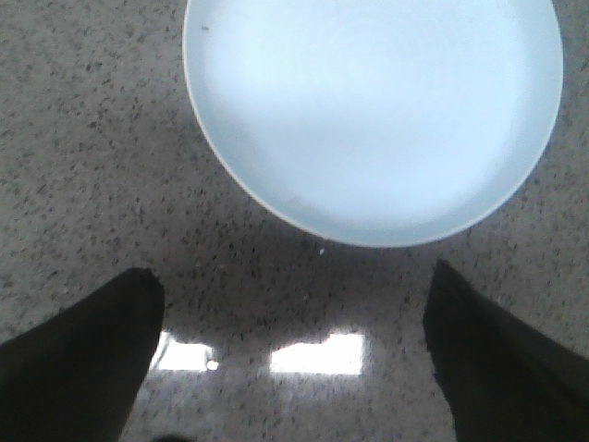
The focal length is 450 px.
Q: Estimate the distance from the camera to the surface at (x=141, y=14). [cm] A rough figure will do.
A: 23 cm
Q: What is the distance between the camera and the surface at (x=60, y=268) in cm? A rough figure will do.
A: 21 cm
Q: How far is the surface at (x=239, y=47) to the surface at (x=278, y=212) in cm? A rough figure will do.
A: 9 cm
